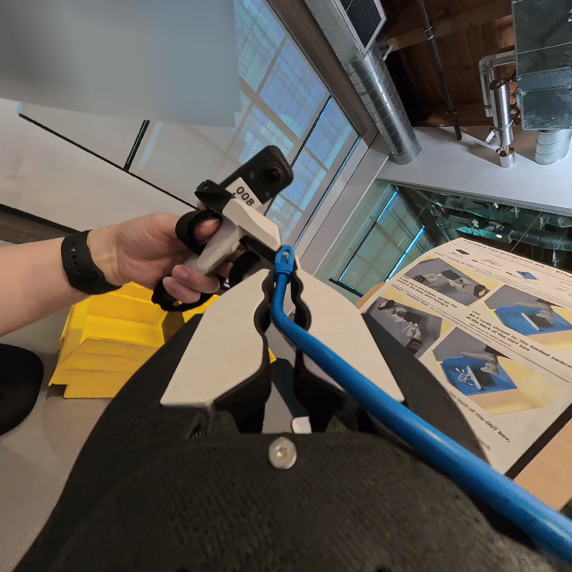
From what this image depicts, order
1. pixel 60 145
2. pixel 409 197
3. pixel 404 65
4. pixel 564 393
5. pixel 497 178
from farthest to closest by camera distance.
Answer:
pixel 409 197
pixel 404 65
pixel 497 178
pixel 60 145
pixel 564 393

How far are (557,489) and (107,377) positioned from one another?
0.521 meters

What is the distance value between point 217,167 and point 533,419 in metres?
3.055

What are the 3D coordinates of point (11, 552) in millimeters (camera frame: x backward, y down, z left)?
(-179, 199, 205)

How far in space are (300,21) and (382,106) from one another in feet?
3.808

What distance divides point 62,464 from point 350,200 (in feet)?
12.244

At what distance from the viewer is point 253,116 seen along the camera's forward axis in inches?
105.33

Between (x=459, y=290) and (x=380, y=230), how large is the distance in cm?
470.0

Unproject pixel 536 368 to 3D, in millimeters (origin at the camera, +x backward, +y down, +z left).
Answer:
(-310, 107, -324)

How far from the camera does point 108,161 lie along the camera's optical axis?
2.195m

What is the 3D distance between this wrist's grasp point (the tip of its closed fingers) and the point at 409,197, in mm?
5241

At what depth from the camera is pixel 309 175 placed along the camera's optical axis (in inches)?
132.79

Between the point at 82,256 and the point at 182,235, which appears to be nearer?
the point at 182,235

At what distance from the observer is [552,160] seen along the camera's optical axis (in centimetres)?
212.5

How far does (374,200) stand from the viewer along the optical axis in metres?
3.607

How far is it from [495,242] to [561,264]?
1062 millimetres

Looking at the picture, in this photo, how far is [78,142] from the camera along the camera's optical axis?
204.0cm

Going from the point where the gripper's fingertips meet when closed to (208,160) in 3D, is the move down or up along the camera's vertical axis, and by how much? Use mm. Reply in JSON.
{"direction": "up", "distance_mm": 1373}

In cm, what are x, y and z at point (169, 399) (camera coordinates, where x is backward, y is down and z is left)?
(-6.5, 3.1, 3.1)

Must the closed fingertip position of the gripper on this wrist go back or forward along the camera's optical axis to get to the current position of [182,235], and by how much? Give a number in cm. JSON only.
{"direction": "forward", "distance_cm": 4.8}

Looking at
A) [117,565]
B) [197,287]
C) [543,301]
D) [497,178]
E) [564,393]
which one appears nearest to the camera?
[117,565]

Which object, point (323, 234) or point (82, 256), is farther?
point (323, 234)

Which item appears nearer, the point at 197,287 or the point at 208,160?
the point at 197,287

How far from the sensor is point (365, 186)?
337.4 cm

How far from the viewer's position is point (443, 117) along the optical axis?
9.838 ft

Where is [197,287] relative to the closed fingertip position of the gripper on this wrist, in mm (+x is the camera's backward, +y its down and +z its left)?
(-71, 8, 78)

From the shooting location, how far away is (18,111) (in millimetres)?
1782
